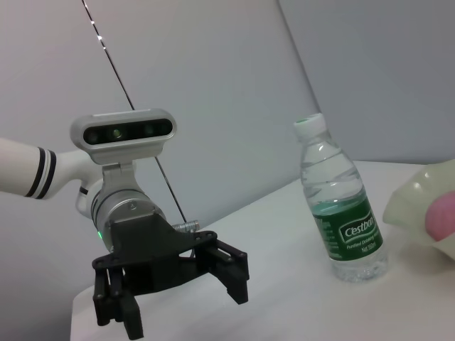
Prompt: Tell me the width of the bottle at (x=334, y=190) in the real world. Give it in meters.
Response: Something like 0.058 meters.

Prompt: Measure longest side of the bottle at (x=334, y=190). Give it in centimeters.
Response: I make the bottle at (x=334, y=190) about 17.7 centimeters.

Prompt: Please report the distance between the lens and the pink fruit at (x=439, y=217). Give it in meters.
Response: 0.406 meters from the camera.

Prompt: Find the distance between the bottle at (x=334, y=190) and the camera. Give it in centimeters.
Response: It's roughly 42.3 centimeters from the lens.

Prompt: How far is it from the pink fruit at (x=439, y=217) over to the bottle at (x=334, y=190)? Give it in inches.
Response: Roughly 3.9 inches in a straight line.

